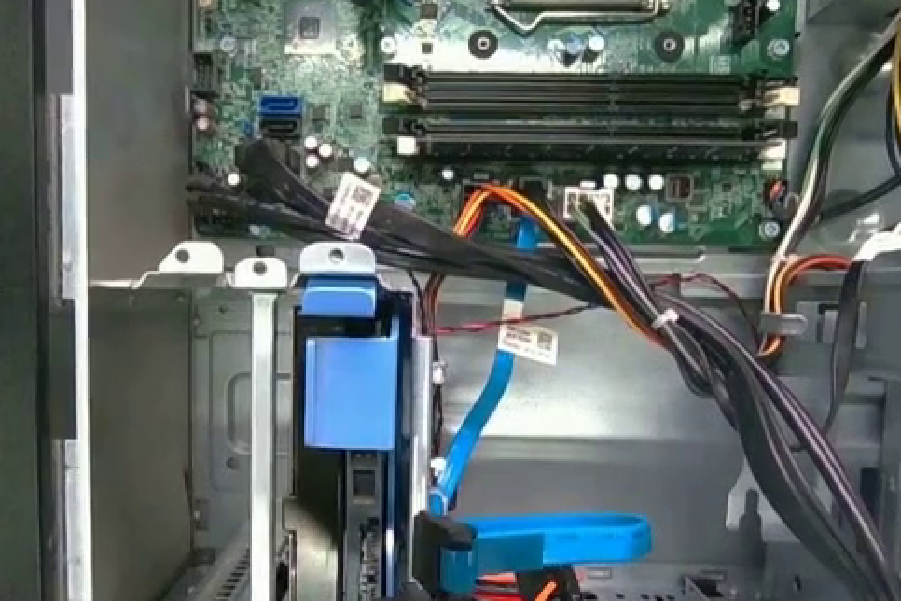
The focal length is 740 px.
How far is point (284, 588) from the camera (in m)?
0.18
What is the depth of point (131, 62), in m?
0.24
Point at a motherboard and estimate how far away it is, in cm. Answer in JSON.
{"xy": [571, 47], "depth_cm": 29.4}
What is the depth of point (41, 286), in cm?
16.1
